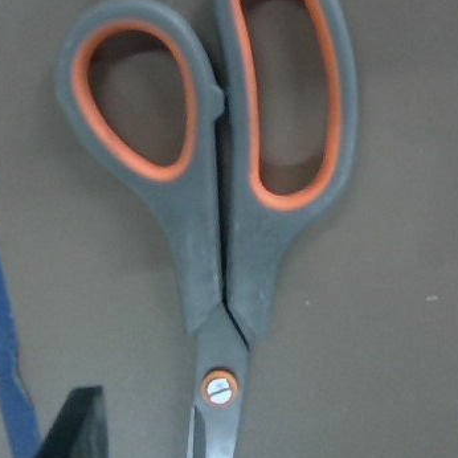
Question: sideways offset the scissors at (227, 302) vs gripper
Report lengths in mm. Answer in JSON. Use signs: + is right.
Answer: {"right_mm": -15}

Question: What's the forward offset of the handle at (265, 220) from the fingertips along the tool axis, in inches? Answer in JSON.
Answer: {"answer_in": 0.5}

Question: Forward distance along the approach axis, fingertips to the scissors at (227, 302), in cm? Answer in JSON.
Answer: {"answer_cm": 1.6}

